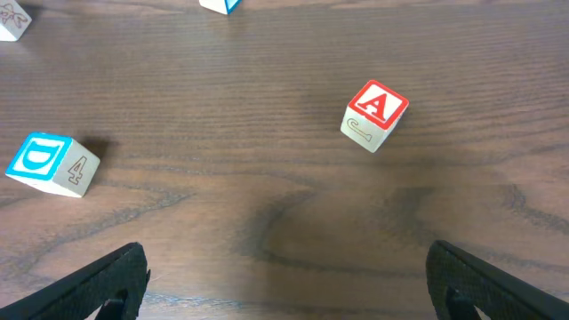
1. Find the depth of the block near (54,164).
16.8 centimetres
2. Figure out whether the block near (54,164) lies left or right of the hand.
left
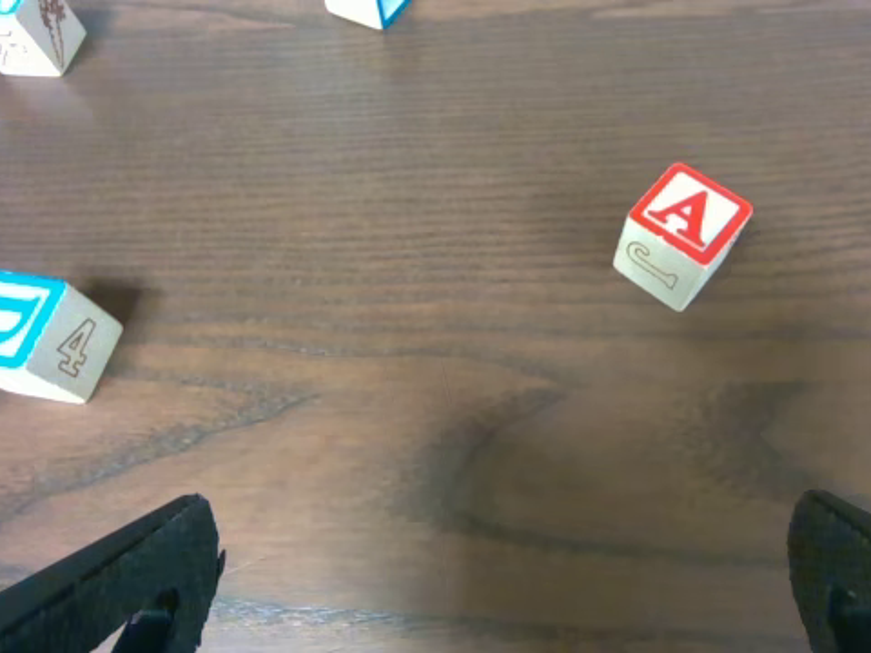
3. Find the depth of the block near (29,336).
16.8 centimetres
4. Figure out whether the block near (29,336) lies left or right of the hand.
left
